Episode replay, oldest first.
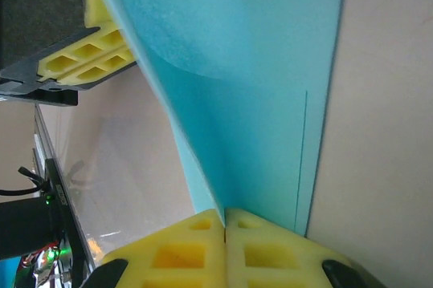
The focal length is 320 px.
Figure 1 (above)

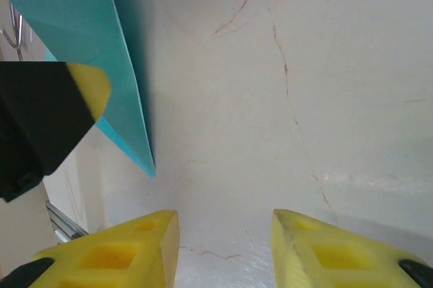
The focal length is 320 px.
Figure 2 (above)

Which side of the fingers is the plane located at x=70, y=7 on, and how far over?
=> 9.6 cm to the left
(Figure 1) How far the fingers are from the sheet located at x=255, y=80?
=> 4.4 cm
